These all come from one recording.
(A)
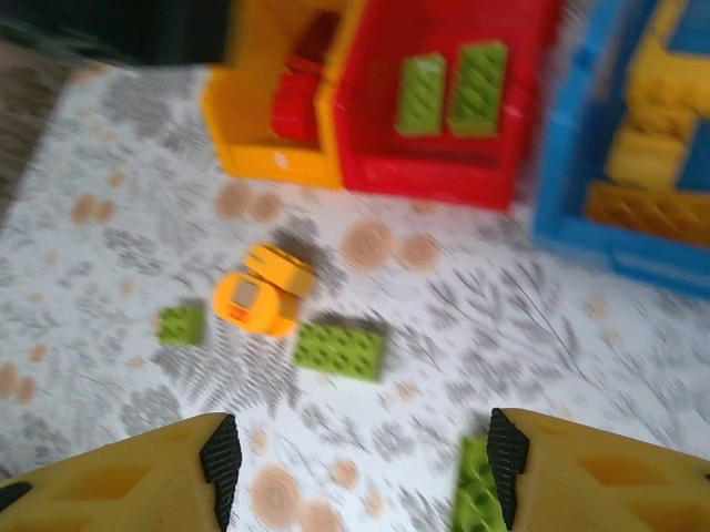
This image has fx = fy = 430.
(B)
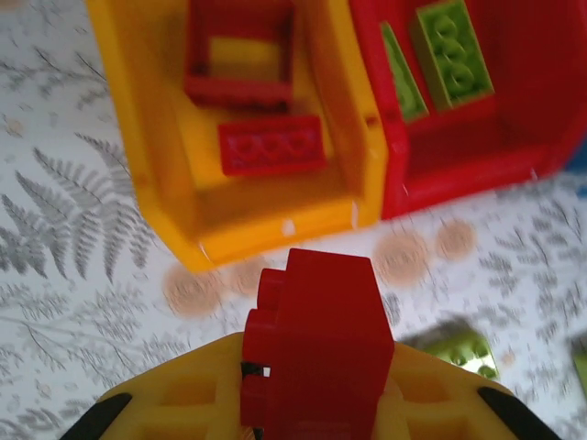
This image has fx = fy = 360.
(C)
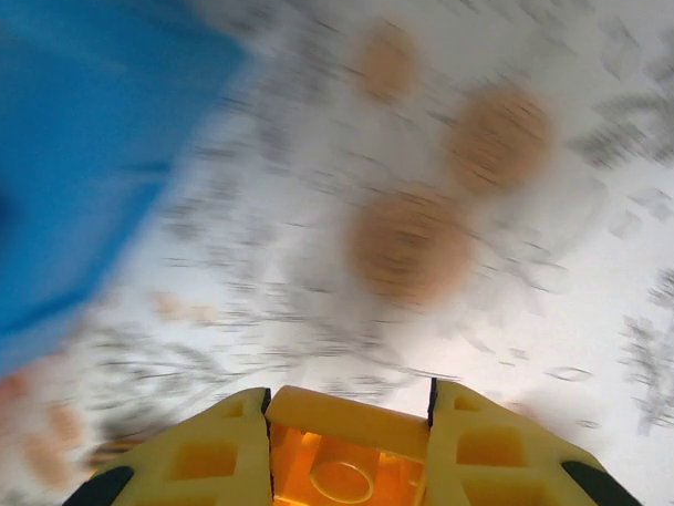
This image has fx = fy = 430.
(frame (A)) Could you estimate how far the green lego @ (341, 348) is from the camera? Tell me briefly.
297 millimetres.
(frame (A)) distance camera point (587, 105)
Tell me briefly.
Close to 192 millimetres.
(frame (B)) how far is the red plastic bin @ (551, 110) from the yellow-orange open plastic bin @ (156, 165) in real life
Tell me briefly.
Looks like 228 millimetres.
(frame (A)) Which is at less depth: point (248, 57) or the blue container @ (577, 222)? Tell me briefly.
The blue container @ (577, 222), I think.
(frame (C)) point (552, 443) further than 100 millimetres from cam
No
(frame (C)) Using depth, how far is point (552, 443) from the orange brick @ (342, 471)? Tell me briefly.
Straight line: 36 millimetres.
